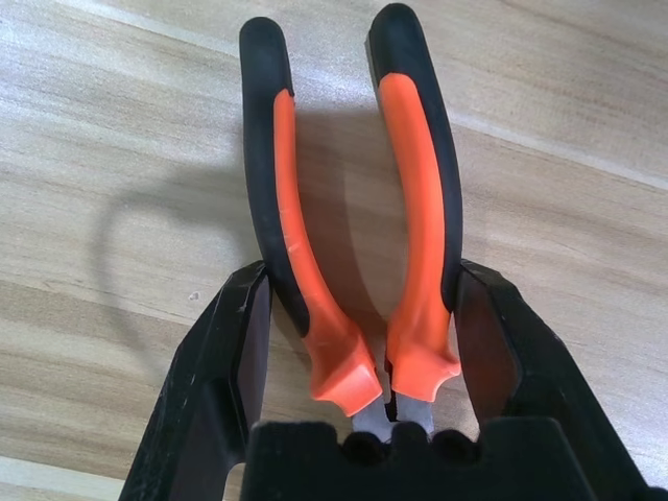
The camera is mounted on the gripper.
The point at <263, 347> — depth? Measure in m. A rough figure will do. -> 0.10 meters.
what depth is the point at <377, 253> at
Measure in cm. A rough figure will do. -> 12 centimeters.
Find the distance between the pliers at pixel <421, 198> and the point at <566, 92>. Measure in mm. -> 54 millimeters.
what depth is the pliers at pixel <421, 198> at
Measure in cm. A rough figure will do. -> 11 centimeters.
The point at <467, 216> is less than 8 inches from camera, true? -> Yes.
